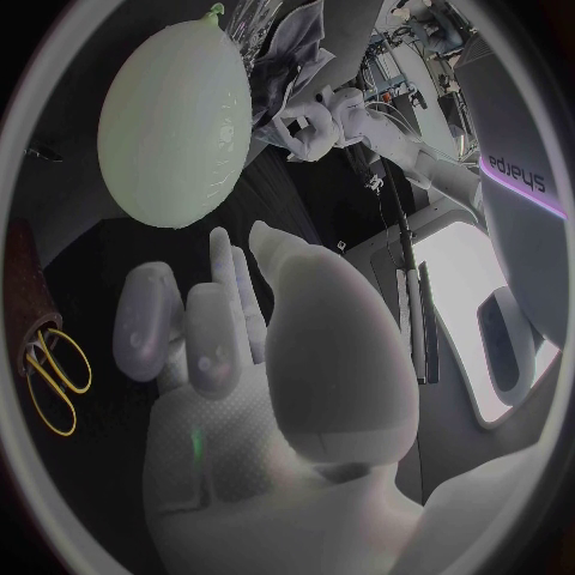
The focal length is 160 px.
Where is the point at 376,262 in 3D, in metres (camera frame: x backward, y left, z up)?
(-2.200, -1.433, 0.289)

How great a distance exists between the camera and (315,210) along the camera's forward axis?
277.2cm

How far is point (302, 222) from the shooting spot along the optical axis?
7.774 feet

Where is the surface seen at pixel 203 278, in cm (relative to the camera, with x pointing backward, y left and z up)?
(-68.8, 36.6, 3.0)

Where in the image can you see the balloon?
(174, 114)

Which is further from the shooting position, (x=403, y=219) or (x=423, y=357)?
(x=403, y=219)

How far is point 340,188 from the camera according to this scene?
8.049ft

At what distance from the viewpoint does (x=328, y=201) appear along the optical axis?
2.63 m

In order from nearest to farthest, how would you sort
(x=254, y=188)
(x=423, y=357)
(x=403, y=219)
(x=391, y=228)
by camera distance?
(x=423, y=357), (x=403, y=219), (x=254, y=188), (x=391, y=228)

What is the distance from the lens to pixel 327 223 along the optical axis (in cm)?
283.1

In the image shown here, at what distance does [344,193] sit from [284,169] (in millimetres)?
1074

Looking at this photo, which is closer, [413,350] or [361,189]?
[413,350]

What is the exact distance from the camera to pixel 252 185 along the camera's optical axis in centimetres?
135.1

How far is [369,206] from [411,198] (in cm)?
88.3

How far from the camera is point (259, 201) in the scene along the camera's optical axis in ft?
4.54

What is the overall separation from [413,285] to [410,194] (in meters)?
2.81

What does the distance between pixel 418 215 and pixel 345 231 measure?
4.823ft

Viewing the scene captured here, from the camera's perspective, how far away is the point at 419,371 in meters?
0.39
